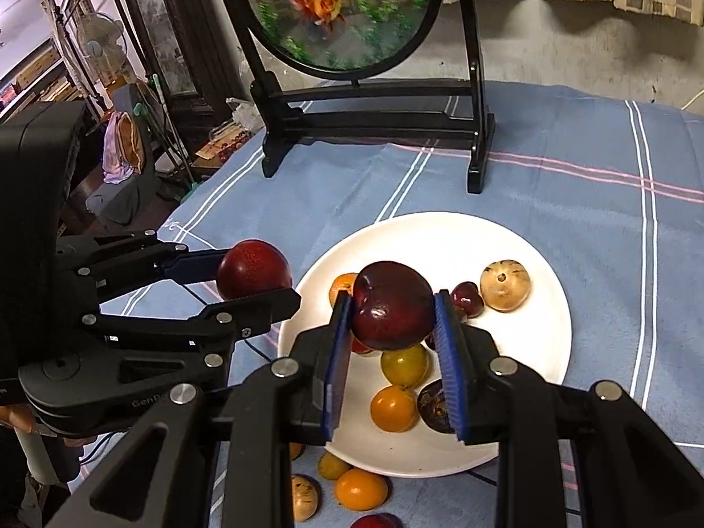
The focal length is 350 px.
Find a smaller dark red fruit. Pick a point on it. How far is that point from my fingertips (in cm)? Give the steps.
Where the fingertips would meet: pixel (398, 308), depth ≈ 12.9 cm
Smaller dark red fruit: pixel (464, 296), depth ≈ 29.5 cm
Ahead = object depth - fingertip depth = 29.5 - 12.9 = 16.6 cm
Right of the fingertips ≈ 5.9 cm
Down from the fingertips ≈ 3.7 cm
Distance = √(ahead² + right² + down²) = √(16.6² + 5.9² + 3.7²) = 18.0 cm
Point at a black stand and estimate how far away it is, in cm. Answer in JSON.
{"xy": [291, 126], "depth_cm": 57.2}
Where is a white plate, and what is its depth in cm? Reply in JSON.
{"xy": [449, 247], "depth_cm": 35.3}
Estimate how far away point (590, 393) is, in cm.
6.3
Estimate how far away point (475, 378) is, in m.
0.073
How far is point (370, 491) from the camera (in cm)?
19.5
